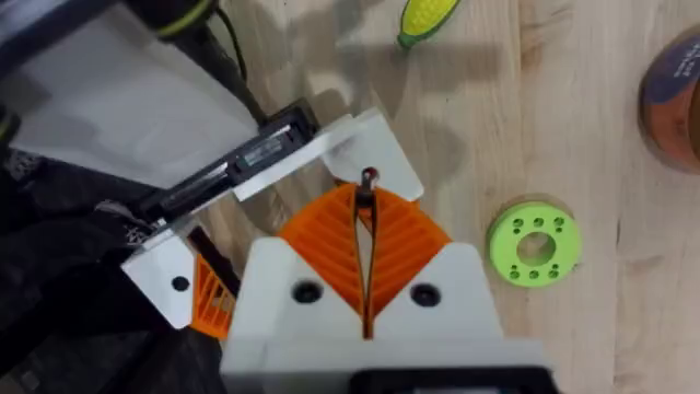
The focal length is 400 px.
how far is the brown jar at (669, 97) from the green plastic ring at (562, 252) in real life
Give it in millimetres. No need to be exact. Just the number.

164

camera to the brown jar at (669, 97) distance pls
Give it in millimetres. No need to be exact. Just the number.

327

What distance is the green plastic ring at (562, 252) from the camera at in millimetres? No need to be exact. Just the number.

401

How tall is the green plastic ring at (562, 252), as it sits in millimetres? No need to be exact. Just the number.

21

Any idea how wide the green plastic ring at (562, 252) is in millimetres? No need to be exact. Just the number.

87

